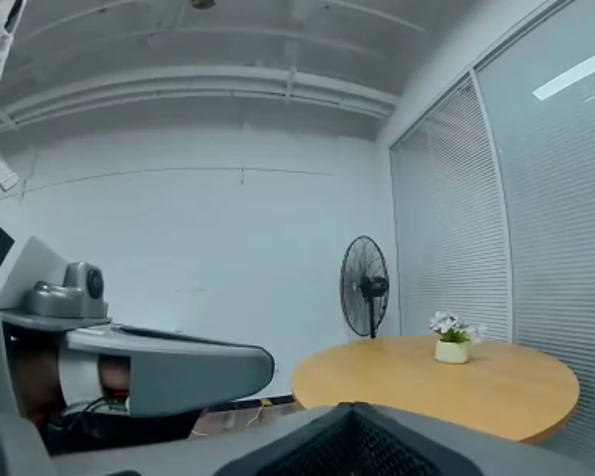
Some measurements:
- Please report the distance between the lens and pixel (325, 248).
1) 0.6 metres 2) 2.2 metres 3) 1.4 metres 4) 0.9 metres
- 2) 2.2 metres
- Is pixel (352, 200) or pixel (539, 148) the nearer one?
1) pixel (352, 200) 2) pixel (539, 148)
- 2) pixel (539, 148)
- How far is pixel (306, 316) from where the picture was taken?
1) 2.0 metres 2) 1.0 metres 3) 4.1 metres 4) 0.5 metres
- 1) 2.0 metres
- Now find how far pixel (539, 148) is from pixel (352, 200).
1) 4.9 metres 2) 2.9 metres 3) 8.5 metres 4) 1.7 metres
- 4) 1.7 metres
